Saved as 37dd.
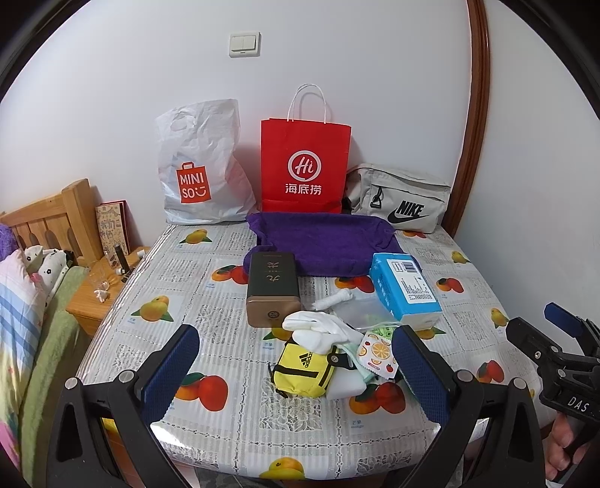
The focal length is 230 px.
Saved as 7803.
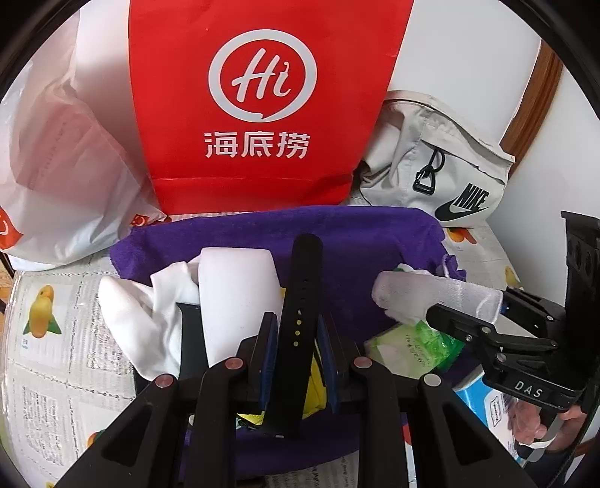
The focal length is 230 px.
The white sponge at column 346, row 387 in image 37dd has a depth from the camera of 256 millimetres.
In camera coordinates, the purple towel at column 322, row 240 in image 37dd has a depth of 566 millimetres.
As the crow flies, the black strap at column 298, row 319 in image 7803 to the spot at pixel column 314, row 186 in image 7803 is 163 millimetres.
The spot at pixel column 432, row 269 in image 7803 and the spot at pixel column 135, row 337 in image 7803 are 297 millimetres apart.
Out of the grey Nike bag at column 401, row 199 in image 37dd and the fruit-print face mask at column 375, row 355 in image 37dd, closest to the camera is the fruit-print face mask.
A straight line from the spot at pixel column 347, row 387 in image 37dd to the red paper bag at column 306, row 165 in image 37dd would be 510 millimetres long.
